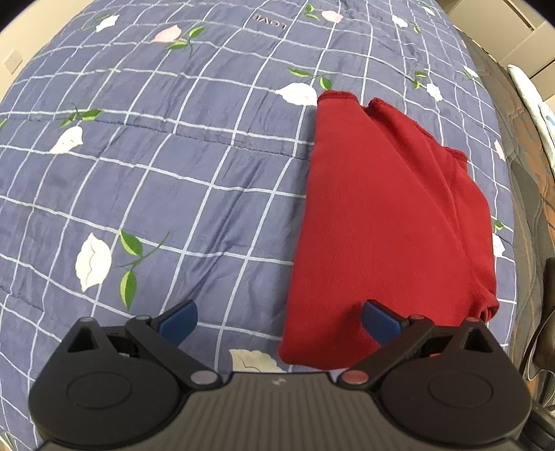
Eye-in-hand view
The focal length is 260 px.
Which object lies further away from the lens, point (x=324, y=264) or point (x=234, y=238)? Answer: Point (x=234, y=238).
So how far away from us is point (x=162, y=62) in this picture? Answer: About 25.0 cm.
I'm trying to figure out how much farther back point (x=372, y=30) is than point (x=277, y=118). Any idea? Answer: About 7.3 cm.
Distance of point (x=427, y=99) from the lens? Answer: About 31.8 cm.
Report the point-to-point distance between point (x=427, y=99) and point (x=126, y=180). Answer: About 43.7 cm.
